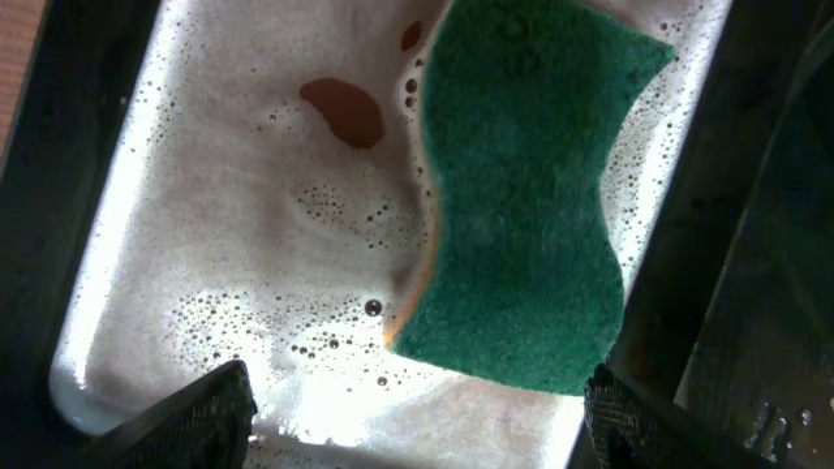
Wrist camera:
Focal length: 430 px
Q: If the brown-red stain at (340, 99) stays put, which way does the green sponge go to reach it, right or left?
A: Left
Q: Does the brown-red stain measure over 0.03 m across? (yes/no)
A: No
